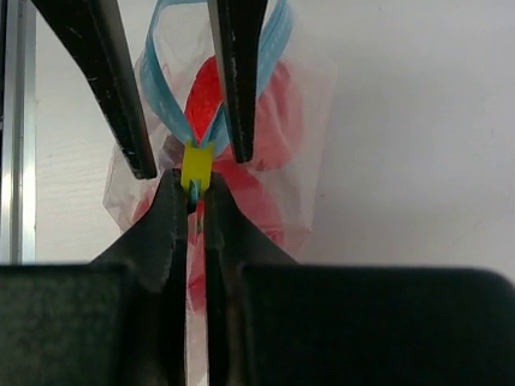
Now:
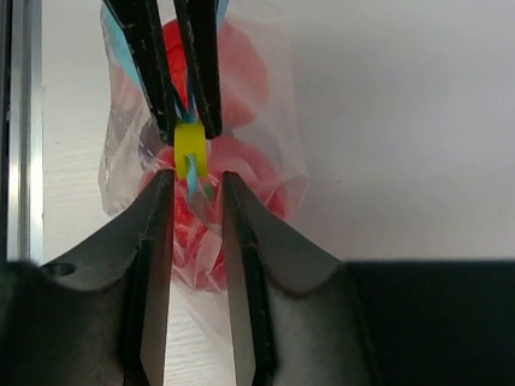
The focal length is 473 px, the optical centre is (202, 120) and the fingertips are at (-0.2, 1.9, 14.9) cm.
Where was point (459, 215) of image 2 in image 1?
[437, 229]
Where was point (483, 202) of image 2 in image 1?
[459, 216]
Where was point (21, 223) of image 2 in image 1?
[13, 233]
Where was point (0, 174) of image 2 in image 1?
out of view
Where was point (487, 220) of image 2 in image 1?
[463, 233]
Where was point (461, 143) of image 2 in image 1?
[441, 161]
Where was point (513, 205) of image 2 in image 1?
[486, 219]
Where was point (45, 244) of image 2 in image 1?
[37, 254]
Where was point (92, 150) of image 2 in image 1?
[84, 164]
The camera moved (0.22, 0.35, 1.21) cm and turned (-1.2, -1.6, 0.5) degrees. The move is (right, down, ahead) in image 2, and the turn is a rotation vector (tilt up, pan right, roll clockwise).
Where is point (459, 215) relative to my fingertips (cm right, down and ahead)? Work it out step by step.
In image 1: (437, 229)
Lens distortion: small
Without the rotation = (437, 229) rotated by (1.2, 1.6, -0.5) degrees = (453, 218)
Parallax in x = 453 - 459 = -6 px, too small to triangulate
Depth by eye: about 31.4 cm
Right of the camera: about 17.2 cm
Down from the camera: about 6.4 cm
From the fingertips = (right, down, depth) - fingertips = (17.2, 6.4, 31.4) - (-0.2, 1.9, 14.9) = (17.4, 4.5, 16.5) cm
Between the fingers? no
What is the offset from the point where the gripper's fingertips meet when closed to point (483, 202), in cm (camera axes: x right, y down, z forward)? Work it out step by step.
In image 1: (459, 216)
Lens distortion: small
Without the rotation = (459, 216) rotated by (1.2, 1.6, -0.5) degrees = (476, 205)
Parallax in x = 476 - 483 = -7 px, too small to triangulate
Depth by eye: about 31.6 cm
Right of the camera: about 19.0 cm
Down from the camera: about 5.6 cm
From the fingertips = (right, down, depth) - fingertips = (19.0, 5.6, 31.6) - (-0.2, 1.9, 14.9) = (19.2, 3.7, 16.7) cm
Between the fingers? no
